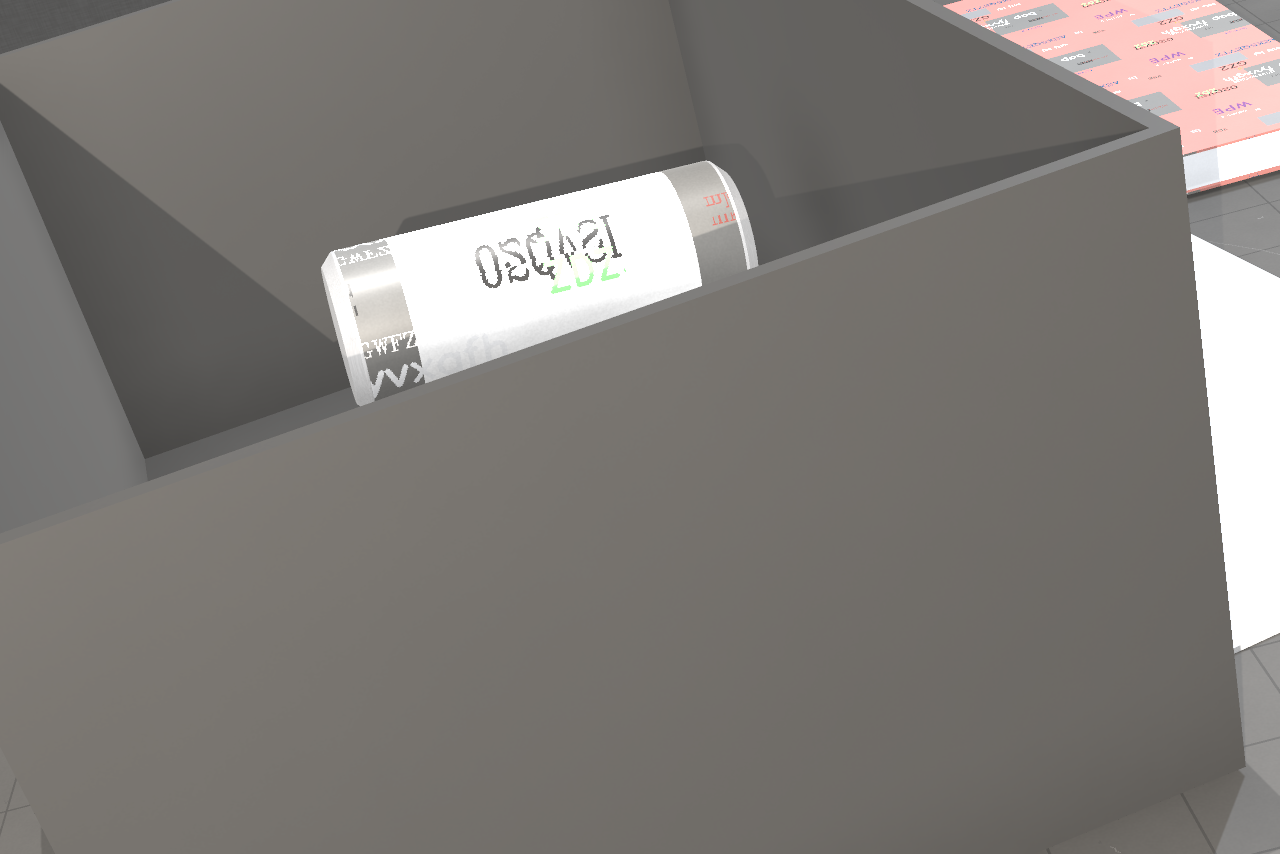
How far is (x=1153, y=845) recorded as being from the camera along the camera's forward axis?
450 millimetres

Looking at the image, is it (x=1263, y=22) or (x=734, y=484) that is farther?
(x=1263, y=22)

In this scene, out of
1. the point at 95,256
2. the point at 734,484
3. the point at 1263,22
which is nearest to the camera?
the point at 734,484

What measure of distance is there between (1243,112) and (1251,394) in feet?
0.626

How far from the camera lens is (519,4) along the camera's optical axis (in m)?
0.716

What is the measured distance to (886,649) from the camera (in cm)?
41.5

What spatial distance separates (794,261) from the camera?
0.369 metres

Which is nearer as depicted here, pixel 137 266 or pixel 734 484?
pixel 734 484

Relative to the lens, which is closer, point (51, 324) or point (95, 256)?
point (51, 324)

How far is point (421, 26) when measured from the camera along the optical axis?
0.709 metres

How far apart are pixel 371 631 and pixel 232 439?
387mm

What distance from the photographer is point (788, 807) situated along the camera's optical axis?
426 mm

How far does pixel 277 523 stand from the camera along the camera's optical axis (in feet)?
1.181

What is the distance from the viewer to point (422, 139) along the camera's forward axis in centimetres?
72.7

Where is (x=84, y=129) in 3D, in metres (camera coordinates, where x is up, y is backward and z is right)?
(0.109, -0.689, -0.203)

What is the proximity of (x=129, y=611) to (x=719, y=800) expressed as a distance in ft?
0.454

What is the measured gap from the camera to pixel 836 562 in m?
0.401

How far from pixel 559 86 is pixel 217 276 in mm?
151

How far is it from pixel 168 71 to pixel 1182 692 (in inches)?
17.02

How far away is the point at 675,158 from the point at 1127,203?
0.390 metres

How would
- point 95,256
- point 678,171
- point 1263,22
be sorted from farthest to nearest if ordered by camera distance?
point 1263,22, point 95,256, point 678,171

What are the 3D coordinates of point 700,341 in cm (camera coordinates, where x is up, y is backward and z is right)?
(1.7, -37.0, 1.2)

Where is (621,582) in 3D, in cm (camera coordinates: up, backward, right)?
(-3.2, -38.8, -0.4)
